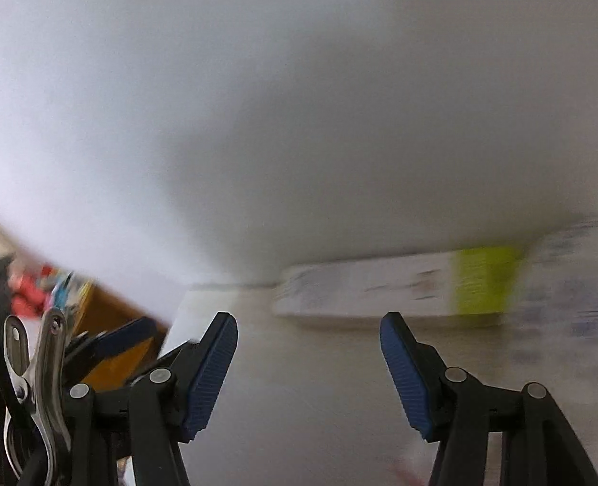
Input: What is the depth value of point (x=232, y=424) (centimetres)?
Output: 31.4 cm
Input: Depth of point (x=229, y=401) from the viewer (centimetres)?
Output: 33.7 cm
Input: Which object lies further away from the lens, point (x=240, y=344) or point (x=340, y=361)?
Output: point (x=240, y=344)
